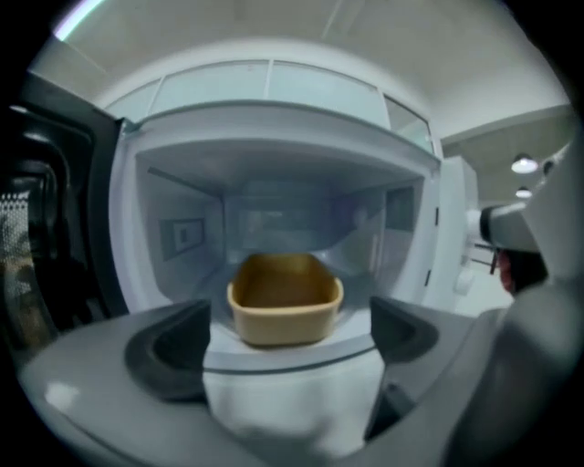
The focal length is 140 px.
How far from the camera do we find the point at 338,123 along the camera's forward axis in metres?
0.086

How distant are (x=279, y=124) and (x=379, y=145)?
0.085m

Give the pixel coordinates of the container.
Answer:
(286, 300)

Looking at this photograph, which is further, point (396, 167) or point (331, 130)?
point (396, 167)

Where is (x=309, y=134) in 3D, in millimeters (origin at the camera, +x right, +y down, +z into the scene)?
(12, -73, 88)

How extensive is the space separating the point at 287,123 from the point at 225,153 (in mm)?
64

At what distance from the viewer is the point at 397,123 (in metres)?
0.965

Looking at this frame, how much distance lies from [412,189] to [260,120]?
17.8cm

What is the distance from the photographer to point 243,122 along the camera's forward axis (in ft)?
0.246

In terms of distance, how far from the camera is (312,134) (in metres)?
0.088

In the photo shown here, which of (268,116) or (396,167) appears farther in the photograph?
(396,167)

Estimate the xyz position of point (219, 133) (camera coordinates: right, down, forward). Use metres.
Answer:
(-0.050, -0.068, 0.074)

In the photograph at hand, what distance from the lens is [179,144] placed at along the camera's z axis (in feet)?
0.229

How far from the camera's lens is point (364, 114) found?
2.907ft

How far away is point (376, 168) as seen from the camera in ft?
0.410

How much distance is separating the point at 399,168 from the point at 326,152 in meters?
0.079

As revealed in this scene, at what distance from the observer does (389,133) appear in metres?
0.092
